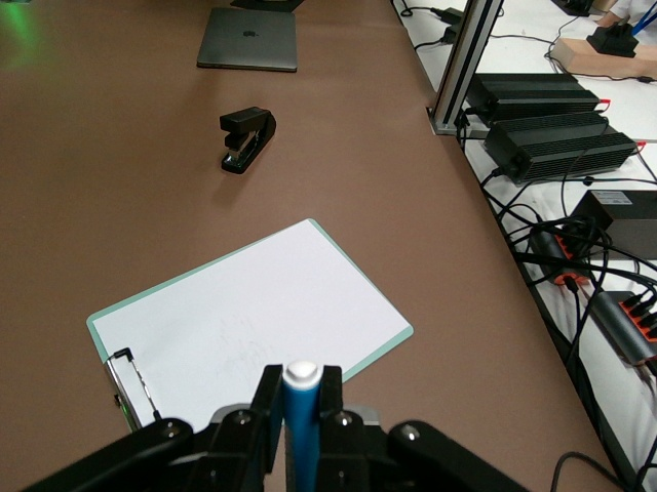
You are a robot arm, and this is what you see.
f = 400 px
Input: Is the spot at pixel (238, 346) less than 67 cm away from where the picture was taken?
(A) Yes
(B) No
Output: A
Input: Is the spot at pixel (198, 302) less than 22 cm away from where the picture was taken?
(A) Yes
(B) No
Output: B
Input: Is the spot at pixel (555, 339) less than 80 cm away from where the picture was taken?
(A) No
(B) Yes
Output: B
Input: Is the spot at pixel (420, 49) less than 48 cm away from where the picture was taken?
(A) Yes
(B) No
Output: B
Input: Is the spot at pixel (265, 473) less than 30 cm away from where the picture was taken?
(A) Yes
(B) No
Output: A
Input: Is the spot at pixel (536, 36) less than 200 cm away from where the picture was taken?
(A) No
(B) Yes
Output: B
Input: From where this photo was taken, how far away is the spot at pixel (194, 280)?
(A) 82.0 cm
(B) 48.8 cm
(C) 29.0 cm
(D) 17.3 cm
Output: B
